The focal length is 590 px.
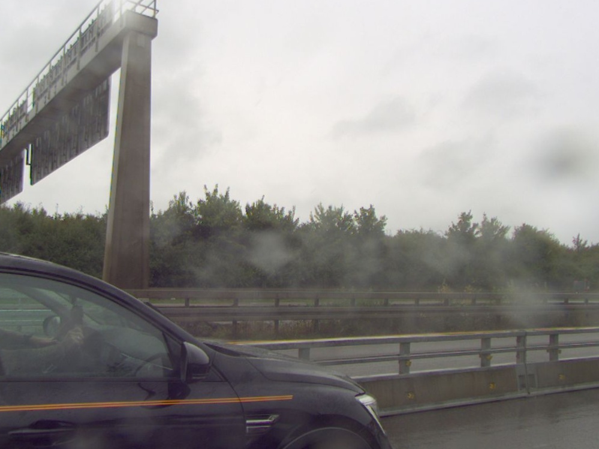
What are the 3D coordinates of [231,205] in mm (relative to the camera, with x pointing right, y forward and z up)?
(-5216, 44591, 1363)

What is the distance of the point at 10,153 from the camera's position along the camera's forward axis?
26.0 metres

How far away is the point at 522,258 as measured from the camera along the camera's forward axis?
6820cm

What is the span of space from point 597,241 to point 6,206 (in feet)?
236

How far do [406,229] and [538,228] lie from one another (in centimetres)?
2888

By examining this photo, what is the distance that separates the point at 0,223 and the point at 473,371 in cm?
3323

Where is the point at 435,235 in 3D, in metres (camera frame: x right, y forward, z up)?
(12.73, 60.24, -1.11)

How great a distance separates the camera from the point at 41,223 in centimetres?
3627

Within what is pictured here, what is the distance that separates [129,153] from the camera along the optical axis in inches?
551

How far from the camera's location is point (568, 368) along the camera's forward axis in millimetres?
9016

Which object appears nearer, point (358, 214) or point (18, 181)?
point (18, 181)

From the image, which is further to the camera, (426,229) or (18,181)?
(426,229)

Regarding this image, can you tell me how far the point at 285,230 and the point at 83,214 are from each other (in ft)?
53.7

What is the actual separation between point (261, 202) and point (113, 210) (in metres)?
34.6

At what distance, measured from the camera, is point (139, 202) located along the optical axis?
46.2ft

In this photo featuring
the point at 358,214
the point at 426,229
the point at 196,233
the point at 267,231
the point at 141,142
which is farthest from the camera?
the point at 426,229

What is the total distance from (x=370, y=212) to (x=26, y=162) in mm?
35269

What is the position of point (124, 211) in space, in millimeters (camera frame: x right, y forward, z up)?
(-4218, 13821, 324)

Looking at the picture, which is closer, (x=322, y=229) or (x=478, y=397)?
(x=478, y=397)

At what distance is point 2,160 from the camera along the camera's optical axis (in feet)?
88.6

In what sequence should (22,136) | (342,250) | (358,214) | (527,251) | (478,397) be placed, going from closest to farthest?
(478,397) → (22,136) → (342,250) → (358,214) → (527,251)

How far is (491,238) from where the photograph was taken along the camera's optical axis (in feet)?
219

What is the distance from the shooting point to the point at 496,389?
794cm
